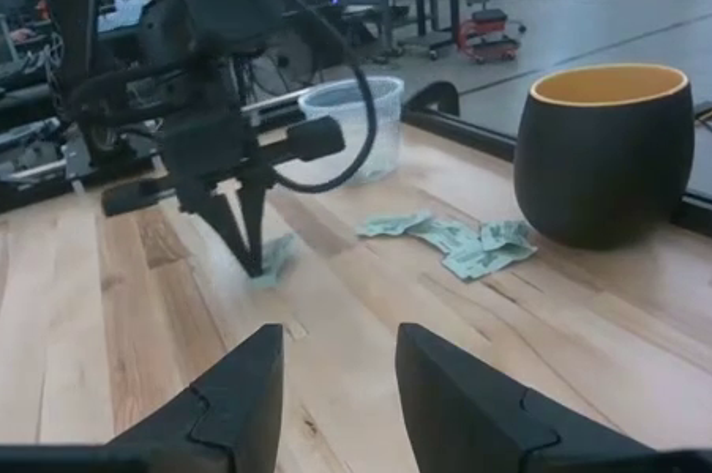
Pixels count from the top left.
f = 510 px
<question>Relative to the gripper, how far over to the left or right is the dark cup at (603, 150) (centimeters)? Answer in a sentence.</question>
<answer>The TCP must translate sideways to align with the dark cup at (603, 150), by 17.5 cm right.</answer>
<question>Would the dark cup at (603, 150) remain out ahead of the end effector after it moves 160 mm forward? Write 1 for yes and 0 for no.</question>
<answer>1</answer>
